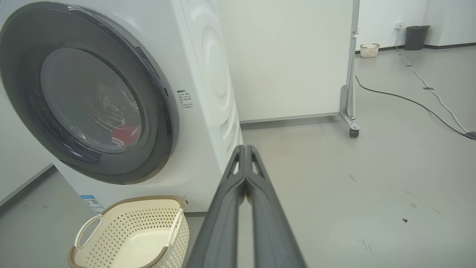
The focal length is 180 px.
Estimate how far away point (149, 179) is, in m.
0.595
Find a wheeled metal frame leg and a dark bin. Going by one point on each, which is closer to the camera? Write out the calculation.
Wheeled metal frame leg: at (354, 127), depth ~ 91.7 cm
Dark bin: at (417, 32), depth ~ 198.7 cm
Compare the depths: 91.7 < 198.7
Closer: wheeled metal frame leg
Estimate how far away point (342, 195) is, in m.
0.660
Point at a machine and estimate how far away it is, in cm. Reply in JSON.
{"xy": [154, 94], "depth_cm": 38.6}
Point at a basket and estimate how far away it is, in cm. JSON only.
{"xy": [139, 237], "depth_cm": 64.6}
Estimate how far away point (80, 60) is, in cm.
42.9
